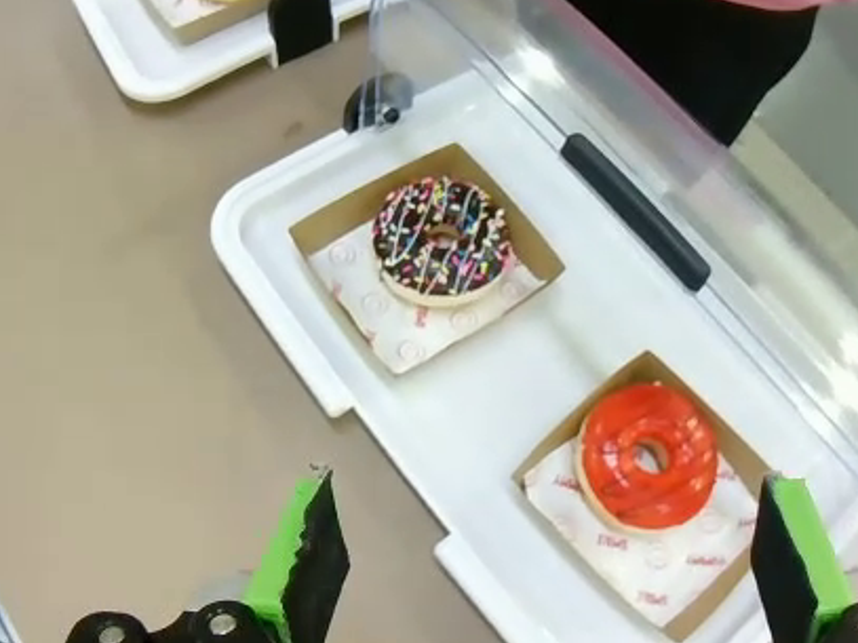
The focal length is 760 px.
Q: Moving the chocolate sprinkled donut at <439, 230> toward the red glazed donut at <637, 424>: is that a move to the left or to the right in this view?
A: left
B: right
A: B: right
Q: Is the width of the chocolate sprinkled donut at <439, 230> shorter than 0.2m?
A: No
B: Yes
A: B: Yes
Q: When the chocolate sprinkled donut at <439, 230> is moved to the red glazed donut at <637, 424>, is the motion up or down in the image?
A: down
B: up
A: A: down
